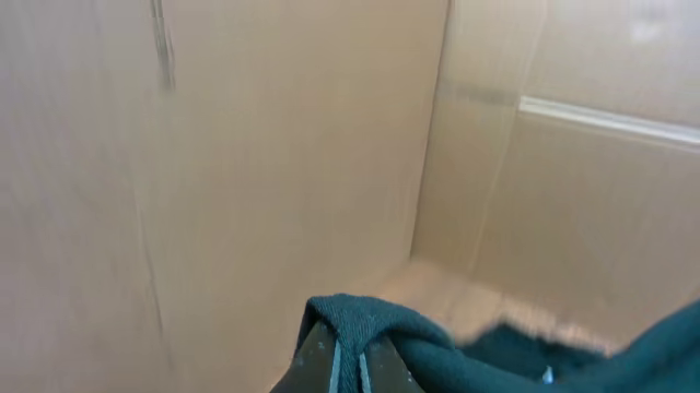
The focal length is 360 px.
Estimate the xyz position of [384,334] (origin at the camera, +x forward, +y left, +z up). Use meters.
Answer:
(0.075, -0.007, -0.029)

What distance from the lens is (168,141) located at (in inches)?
13.18

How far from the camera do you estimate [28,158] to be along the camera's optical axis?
253 mm

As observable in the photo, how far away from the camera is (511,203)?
79.8 cm

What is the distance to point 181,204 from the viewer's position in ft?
1.21

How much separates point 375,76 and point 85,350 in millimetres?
520

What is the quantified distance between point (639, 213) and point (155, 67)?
0.81m

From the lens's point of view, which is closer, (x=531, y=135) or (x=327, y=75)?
(x=327, y=75)

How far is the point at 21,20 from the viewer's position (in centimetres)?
22.5

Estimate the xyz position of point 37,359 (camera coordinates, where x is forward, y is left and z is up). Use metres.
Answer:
(0.307, 0.274, -0.142)

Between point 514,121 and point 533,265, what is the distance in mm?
335

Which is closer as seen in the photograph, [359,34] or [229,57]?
[229,57]

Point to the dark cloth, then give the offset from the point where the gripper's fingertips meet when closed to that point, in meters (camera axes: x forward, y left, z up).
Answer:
[372, 321], offset (-0.015, -0.006, 0.006)

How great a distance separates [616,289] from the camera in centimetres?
73.3

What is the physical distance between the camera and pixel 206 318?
0.46 metres

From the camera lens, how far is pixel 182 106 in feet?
1.09

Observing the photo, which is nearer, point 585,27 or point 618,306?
point 585,27

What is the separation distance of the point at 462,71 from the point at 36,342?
0.80 m
